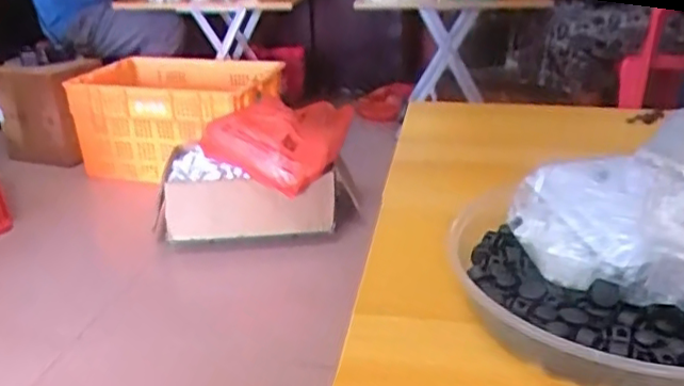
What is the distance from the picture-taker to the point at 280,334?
1.632m

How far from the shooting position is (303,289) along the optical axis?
160.7cm

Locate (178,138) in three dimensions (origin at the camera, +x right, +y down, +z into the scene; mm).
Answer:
(-422, -142, 1718)

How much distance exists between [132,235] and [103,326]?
0.850 feet

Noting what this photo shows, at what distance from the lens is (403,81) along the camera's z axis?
218.5cm

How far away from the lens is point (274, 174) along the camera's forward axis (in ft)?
4.842

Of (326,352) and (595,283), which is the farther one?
(326,352)

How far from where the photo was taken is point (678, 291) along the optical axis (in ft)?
1.272

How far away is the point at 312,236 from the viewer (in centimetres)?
163.7

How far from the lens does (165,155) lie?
5.754ft

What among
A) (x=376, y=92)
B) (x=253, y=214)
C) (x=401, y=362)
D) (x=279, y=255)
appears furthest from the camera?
(x=376, y=92)

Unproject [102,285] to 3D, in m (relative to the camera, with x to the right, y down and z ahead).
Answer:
(-0.654, 0.252, 1.818)

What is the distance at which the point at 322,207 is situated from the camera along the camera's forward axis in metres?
1.580

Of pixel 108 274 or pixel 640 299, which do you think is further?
pixel 108 274

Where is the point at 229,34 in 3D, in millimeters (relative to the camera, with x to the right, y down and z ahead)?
(-336, -473, 1990)

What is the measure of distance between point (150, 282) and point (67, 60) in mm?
700

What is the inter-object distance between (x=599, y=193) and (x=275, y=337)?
1287mm

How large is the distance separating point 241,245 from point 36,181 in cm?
66.3

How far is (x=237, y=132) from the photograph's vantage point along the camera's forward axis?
1489 millimetres

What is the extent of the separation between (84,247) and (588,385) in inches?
67.09

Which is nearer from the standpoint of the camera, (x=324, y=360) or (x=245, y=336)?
(x=324, y=360)

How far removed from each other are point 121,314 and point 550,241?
157.4 cm

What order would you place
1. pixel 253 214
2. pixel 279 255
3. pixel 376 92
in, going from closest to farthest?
pixel 253 214, pixel 279 255, pixel 376 92
